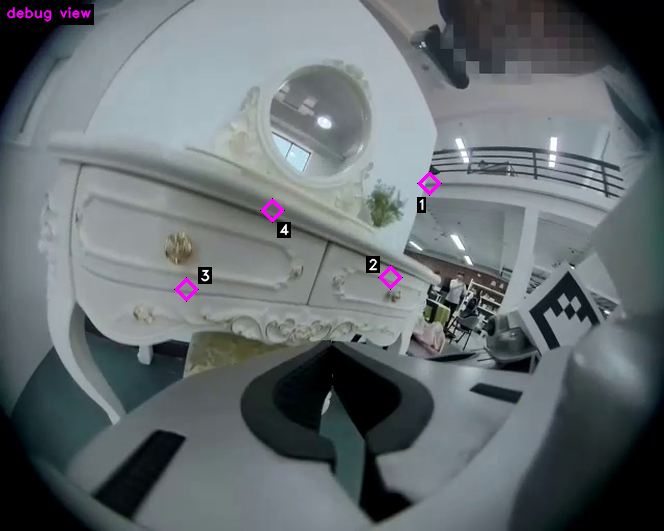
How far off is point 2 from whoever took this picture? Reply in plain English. In this image, the depth of point 2 is roughly 34.9 cm.
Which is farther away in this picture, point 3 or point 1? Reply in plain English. In terms of distance to the camera, between point 3 and point 1 the larger belongs to point 1.
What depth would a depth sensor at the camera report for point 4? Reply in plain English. The camera is separated from point 4 by 18.6 cm.
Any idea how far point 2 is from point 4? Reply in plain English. The distance of point 2 from point 4 is about 28.6 cm.
